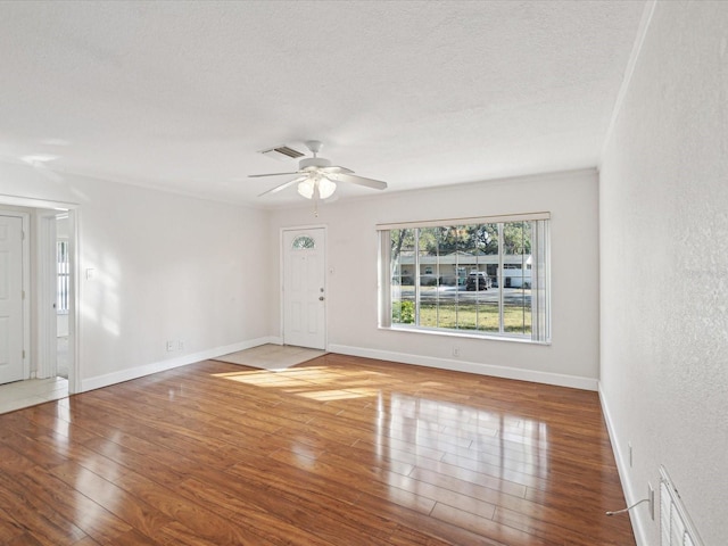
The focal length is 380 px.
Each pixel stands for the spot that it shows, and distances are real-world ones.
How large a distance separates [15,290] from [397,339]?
474 centimetres

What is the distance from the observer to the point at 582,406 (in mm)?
3643

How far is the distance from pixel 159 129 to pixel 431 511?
3.14 m

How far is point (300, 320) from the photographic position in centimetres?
635

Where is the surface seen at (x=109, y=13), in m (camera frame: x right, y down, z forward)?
(-1.02, -1.05, 1.54)

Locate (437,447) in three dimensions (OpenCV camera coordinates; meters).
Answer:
(0.55, 1.31, 2.88)

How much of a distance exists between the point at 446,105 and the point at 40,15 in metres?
2.05

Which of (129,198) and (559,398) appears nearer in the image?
(559,398)

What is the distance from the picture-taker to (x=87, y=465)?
8.60 ft

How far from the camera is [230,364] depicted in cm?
527

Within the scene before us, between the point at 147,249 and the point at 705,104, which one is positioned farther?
the point at 147,249

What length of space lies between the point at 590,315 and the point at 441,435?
2.26m

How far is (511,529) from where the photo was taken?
78.2 inches

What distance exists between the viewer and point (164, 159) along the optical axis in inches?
144

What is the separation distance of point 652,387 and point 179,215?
5.25 metres

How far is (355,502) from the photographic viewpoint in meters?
2.22

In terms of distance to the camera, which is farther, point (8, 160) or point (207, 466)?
point (8, 160)

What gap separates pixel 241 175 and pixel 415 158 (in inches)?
77.1

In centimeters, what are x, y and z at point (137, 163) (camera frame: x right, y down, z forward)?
(-224, -108, 378)

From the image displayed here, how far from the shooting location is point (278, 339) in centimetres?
657

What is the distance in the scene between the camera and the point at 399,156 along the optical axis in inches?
140

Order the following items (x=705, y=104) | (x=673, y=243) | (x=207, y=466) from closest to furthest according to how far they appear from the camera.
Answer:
(x=705, y=104) < (x=673, y=243) < (x=207, y=466)

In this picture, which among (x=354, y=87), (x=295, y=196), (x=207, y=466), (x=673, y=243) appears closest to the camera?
(x=673, y=243)
